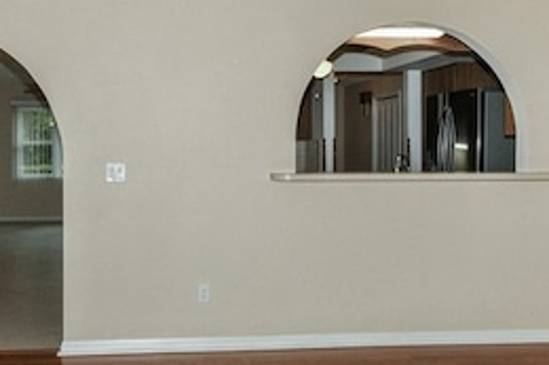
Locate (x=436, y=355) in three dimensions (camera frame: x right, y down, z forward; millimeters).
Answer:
(957, 1037, 4321)

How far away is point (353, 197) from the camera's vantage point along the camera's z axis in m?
4.39

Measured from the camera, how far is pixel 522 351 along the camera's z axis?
4479mm

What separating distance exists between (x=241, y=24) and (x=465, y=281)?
2.20 m

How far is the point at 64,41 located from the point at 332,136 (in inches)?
220

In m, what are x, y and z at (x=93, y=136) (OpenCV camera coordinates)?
(-1.13, -0.29, 4.04)

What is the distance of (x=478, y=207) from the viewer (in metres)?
4.55

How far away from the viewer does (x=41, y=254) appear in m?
7.92

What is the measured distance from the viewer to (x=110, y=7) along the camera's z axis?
4.00 metres

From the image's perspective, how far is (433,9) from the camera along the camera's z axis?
4413 millimetres

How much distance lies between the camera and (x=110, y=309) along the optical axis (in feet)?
13.5

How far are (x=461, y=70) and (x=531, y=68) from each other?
2802 mm

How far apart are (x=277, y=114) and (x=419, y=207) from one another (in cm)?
110

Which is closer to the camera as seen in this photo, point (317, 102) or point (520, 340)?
point (520, 340)

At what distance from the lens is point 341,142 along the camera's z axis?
402 inches

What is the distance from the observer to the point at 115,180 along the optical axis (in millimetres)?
4090

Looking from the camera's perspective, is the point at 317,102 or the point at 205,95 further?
the point at 317,102

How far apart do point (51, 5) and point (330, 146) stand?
18.6ft

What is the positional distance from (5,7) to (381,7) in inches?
93.3

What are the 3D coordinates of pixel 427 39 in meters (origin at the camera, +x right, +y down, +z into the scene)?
(1.54, -1.49, 7.02)
